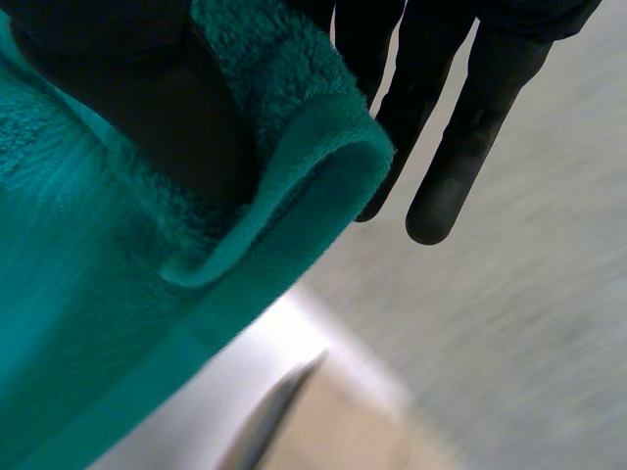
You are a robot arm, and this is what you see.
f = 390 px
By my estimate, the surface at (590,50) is 483 millimetres from the camera.
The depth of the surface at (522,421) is 600 millimetres.
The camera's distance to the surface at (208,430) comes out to 342 millimetres.
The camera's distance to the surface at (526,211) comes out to 537 millimetres.
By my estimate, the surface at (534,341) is 570 millimetres from the camera.
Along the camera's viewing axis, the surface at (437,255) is 578 millimetres out.
